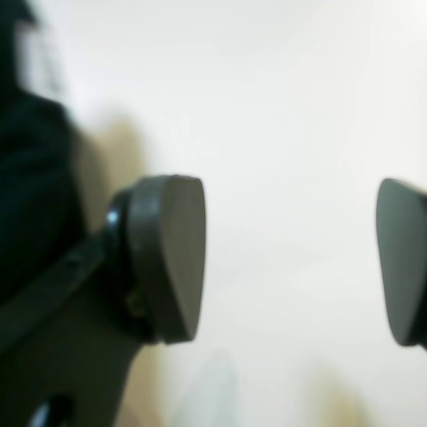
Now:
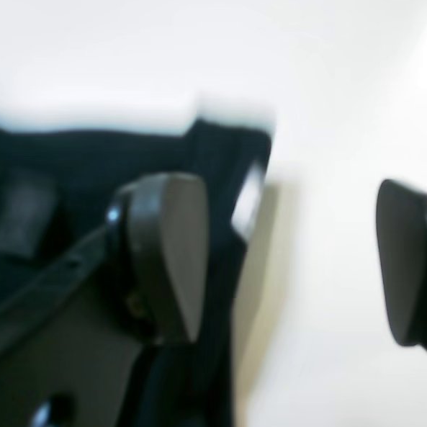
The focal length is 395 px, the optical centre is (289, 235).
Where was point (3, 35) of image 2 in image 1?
out of view
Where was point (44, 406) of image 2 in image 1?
on the gripper
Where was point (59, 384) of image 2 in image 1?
on the gripper
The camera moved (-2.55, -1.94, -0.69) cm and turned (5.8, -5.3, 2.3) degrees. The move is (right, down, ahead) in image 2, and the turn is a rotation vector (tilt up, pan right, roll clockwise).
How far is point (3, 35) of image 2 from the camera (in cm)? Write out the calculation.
In image 1: out of view, so can't triangulate
Estimated depth ≈ 25.6 cm
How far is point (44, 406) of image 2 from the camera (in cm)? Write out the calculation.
In image 1: it moves with the camera, so can't triangulate
Estimated depth ≈ 6.3 cm
